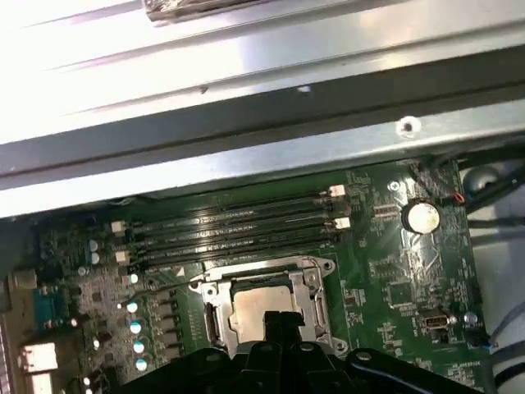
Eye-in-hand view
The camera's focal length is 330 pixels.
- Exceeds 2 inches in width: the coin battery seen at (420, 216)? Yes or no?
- no
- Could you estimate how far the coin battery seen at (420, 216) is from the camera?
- 214 millimeters
